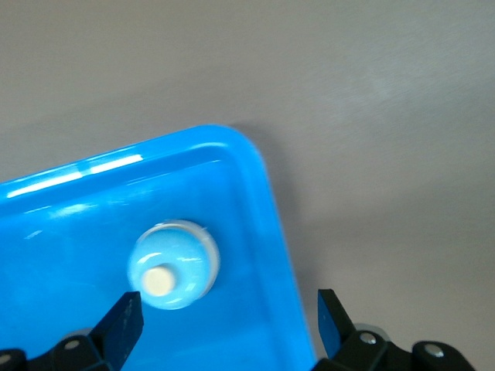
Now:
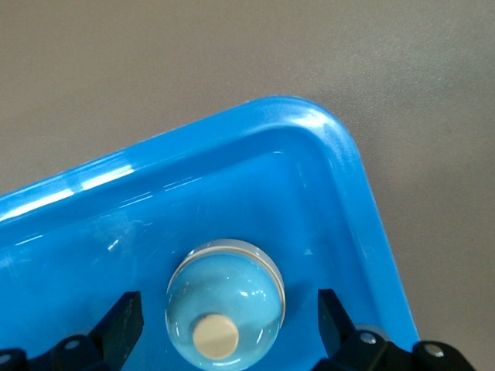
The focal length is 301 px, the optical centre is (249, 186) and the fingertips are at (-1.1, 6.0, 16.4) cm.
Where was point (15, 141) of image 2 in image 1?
[36, 137]
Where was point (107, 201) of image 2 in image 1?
[102, 184]
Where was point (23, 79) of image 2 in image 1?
[43, 93]
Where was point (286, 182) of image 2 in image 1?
[222, 182]
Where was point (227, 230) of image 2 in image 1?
[182, 211]
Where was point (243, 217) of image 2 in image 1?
[193, 204]
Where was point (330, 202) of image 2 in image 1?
[246, 200]
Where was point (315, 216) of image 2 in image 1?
[241, 210]
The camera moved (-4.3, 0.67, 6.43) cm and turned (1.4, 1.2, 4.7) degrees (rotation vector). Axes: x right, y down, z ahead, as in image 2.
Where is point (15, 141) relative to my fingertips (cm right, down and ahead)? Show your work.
Same point in image 1: (36, 137)
Lens distortion: small
With the camera's turn undone = (36, 137) rotated by (-1.4, -1.2, -4.7) degrees = (24, 162)
Parallax in y = 162 - 141 = 21 px
Pixels from centre = 162 - 186 = -24 px
Depth = (focal length * move down - pixels from centre * move ahead) / parallax = (301 * 0.67 - (-24) * 6.43) / 21 = (201.67 - (-154.32)) / 21 = 355.99 / 21 = 17.0 cm
Right of the camera ~ -13.4 cm
Down from the camera ~ -2.6 cm
From the fingertips = (right, down, depth) - fingertips = (-13.4, -2.6, 17.0) - (-1.1, 6.0, 16.4) = (-12.3, -8.6, 0.6) cm
Between the fingers? no
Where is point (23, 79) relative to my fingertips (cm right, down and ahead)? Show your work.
Same point in image 1: (43, 93)
Lens distortion: small
With the camera's turn undone = (43, 93) rotated by (-1.4, -1.2, -4.7) degrees = (28, 117)
Parallax in y = 117 - 79 = 38 px
Pixels from centre = 117 - 186 = -69 px
Depth = (focal length * move down - pixels from centre * move ahead) / parallax = (301 * 0.67 - (-69) * 6.43) / 38 = (201.67 - (-443.67)) / 38 = 645.34 / 38 = 17.0 cm
Right of the camera ~ -13.0 cm
Down from the camera ~ -6.2 cm
From the fingertips = (right, down, depth) - fingertips = (-13.0, -6.2, 17.0) - (-1.1, 6.0, 16.4) = (-11.9, -12.2, 0.6) cm
Between the fingers? no
